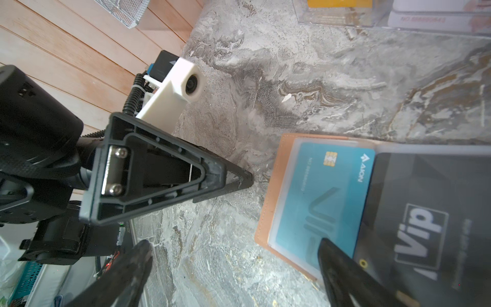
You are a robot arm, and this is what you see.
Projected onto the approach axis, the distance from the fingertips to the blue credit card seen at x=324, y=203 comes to 3 cm.
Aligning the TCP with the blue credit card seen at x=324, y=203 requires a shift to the right.
